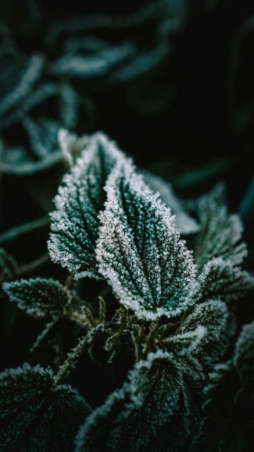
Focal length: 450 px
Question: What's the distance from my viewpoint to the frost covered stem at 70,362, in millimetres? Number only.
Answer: 127

